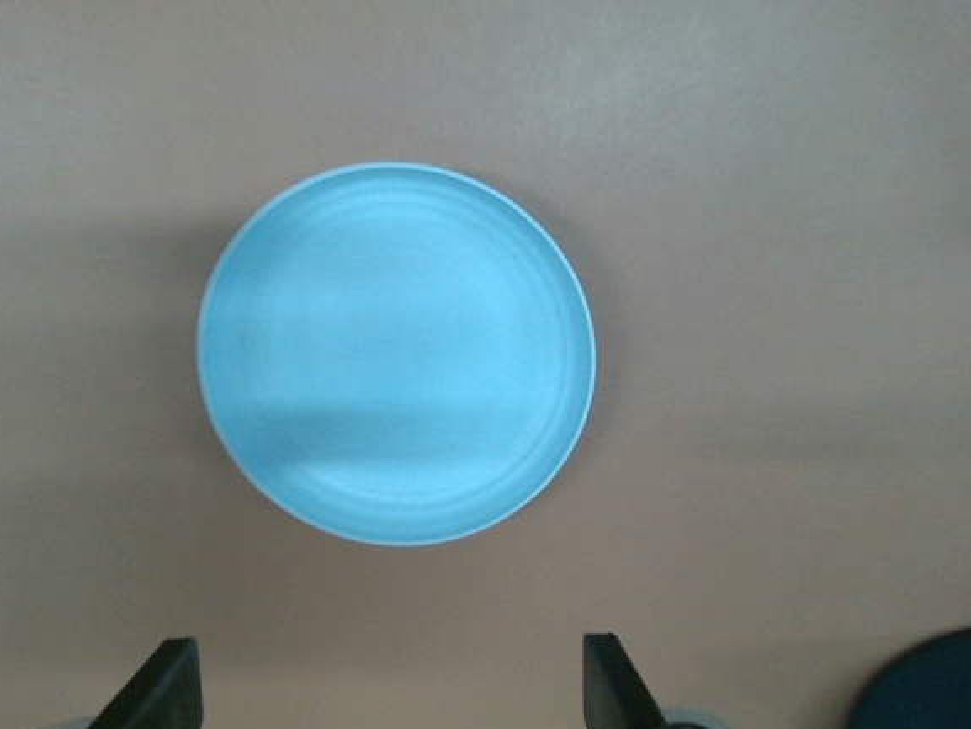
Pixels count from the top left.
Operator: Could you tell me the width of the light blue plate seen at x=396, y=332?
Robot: Probably around 20 centimetres.
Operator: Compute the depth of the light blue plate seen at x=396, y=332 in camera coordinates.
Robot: The camera is 34 centimetres from the light blue plate seen at x=396, y=332.
